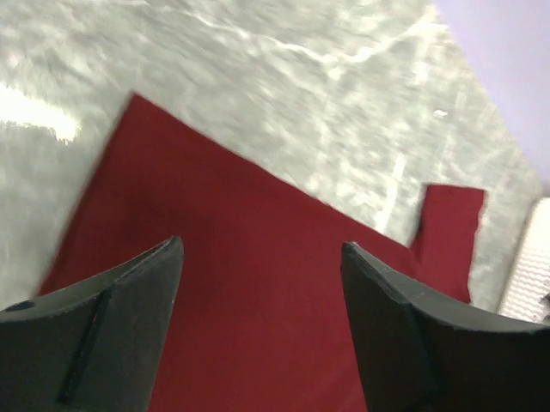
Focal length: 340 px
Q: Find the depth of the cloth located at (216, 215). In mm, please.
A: ~262 millimetres.
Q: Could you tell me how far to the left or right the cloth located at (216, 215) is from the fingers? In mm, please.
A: 40 millimetres left.
